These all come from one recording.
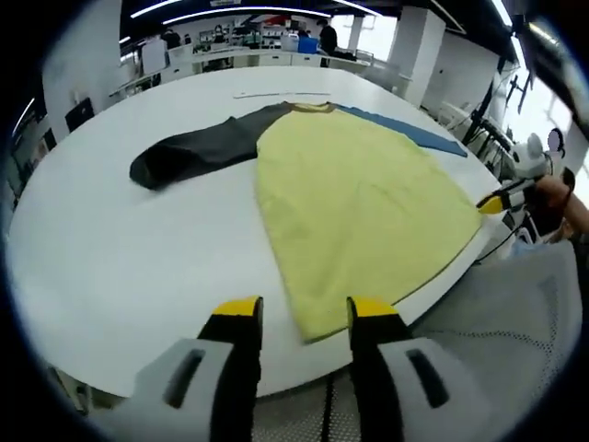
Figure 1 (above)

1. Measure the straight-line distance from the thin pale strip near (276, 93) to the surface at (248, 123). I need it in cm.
22.7 cm
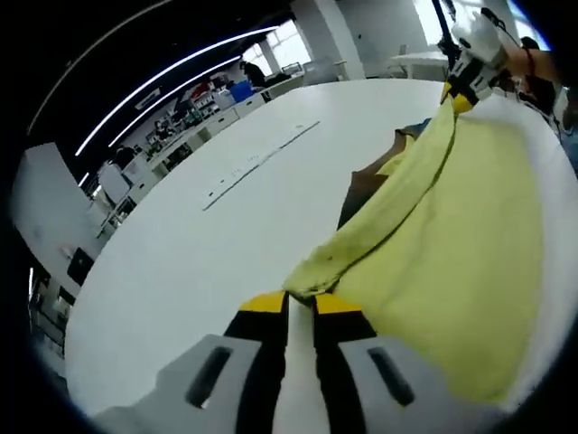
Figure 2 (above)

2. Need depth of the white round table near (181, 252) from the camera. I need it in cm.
23.1 cm
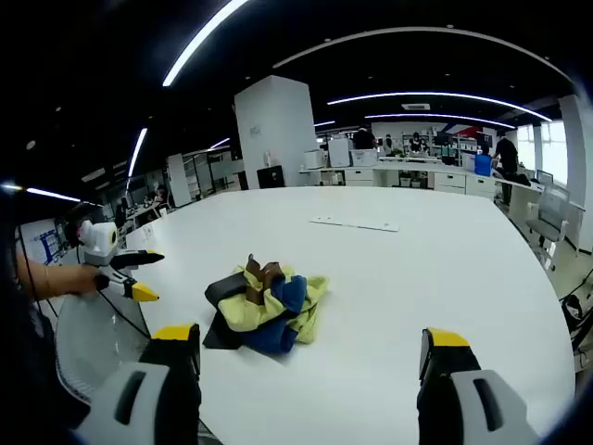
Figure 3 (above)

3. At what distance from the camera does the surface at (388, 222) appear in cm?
56.3 cm
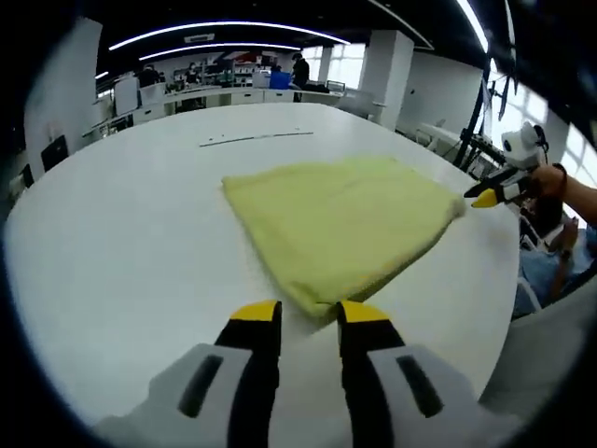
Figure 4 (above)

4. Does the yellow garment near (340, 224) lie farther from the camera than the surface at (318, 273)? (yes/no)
yes
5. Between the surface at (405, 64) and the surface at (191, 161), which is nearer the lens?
the surface at (191, 161)
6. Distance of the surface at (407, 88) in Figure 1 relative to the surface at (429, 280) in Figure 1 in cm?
442.9 cm
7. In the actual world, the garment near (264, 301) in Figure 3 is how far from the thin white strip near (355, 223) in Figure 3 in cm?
42.1 cm
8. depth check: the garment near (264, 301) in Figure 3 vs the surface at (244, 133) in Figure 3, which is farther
the surface at (244, 133) in Figure 3
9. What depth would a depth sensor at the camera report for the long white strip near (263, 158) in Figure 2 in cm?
33.2 cm
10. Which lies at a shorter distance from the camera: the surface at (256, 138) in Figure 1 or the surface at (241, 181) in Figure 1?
the surface at (241, 181) in Figure 1
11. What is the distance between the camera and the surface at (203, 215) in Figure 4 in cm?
19.3 cm
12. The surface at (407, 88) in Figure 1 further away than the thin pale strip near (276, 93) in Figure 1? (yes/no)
yes
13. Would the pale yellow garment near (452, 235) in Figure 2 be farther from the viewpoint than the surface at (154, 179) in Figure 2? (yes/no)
no
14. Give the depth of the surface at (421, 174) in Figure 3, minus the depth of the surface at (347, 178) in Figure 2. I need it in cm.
374.3 cm
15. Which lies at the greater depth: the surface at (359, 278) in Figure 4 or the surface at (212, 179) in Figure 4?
the surface at (212, 179) in Figure 4
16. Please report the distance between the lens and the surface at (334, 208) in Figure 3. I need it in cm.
76.1 cm
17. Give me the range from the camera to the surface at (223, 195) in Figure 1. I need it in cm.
21.8 cm
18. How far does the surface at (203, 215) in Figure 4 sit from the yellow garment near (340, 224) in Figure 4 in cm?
15.0 cm
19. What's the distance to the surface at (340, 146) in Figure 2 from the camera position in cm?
26.0 cm
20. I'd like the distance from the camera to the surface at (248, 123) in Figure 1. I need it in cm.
32.4 cm
